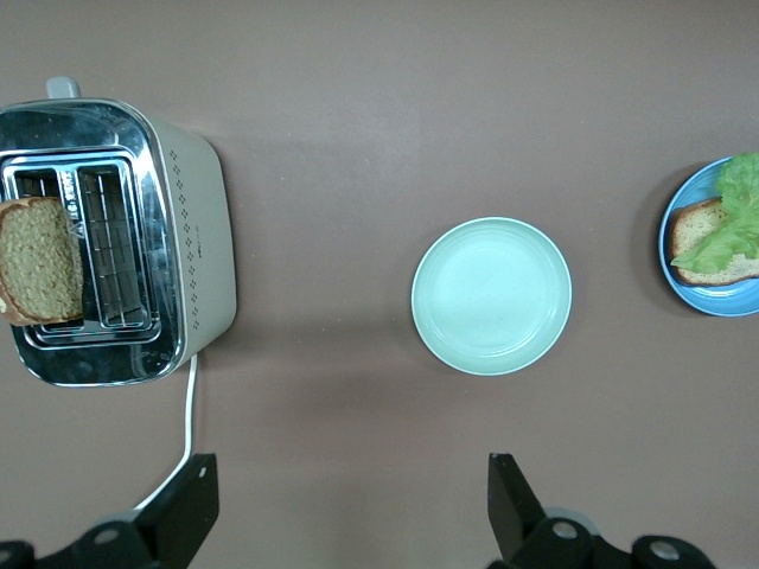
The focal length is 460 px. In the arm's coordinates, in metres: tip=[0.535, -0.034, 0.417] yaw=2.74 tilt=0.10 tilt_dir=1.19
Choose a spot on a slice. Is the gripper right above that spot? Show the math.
Slice: at (40, 260)
Where the gripper would land: (374, 276)
Gap right in the image ≈ -0.275 m
Gap up in the image ≈ 0.049 m
Image right, in the arm's axes = (cos(yaw), sin(yaw)) = (cos(2.74), sin(2.74)) = (-0.920, 0.391)
Image up, in the arm's axes = (-sin(yaw), cos(yaw)) = (-0.391, -0.920)
Move = gap right × image right + gap up × image up = -0.275 × (-0.920, 0.391) + 0.049 × (-0.391, -0.920) = (0.234, -0.153) m
Target = tip + move = (0.535, -0.034) + (0.234, -0.153) = (0.769, -0.187) m
Distance to move = √(0.234² + (-0.153)²) = 0.280 m
Lined up (within 0.02 m)? 0.280 ≥ 0.02, so no
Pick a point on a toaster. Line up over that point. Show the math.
Toaster: at (138, 183)
Where the gripper would land: (374, 276)
Gap right in the image ≈ -0.194 m
Gap up in the image ≈ 0.112 m
Image right, in the arm's axes = (cos(yaw), sin(yaw)) = (cos(2.74), sin(2.74)) = (-0.920, 0.391)
Image up, in the arm's axes = (-sin(yaw), cos(yaw)) = (-0.391, -0.920)
Move = gap right × image right + gap up × image up = -0.194 × (-0.920, 0.391) + 0.112 × (-0.391, -0.920) = (0.135, -0.179) m
Target = tip + move = (0.535, -0.034) + (0.135, -0.179) = (0.670, -0.213) m
Distance to move = √(0.135² + (-0.179)²) = 0.224 m
Lined up before the move (within 0.02 m)? 0.224 ≥ 0.02, so no
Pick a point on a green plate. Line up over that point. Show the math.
Green plate: at (491, 291)
Where the gripper would land: (374, 276)
Gap right in the image ≈ 0.147 m
Gap up in the image ≈ -0.019 m
Image right, in the arm's axes = (cos(yaw), sin(yaw)) = (cos(2.74), sin(2.74)) = (-0.920, 0.391)
Image up, in the arm's axes = (-sin(yaw), cos(yaw)) = (-0.391, -0.920)
Move = gap right × image right + gap up × image up = 0.147 × (-0.920, 0.391) + (-0.019) × (-0.391, -0.920) = (-0.128, 0.075) m
Target = tip + move = (0.535, -0.034) + (-0.128, 0.075) = (0.407, 0.041) m
Distance to move = √((-0.128)² + 0.075²) = 0.148 m
Lined up before the move (within 0.02 m)? 0.148 ≥ 0.02, so no
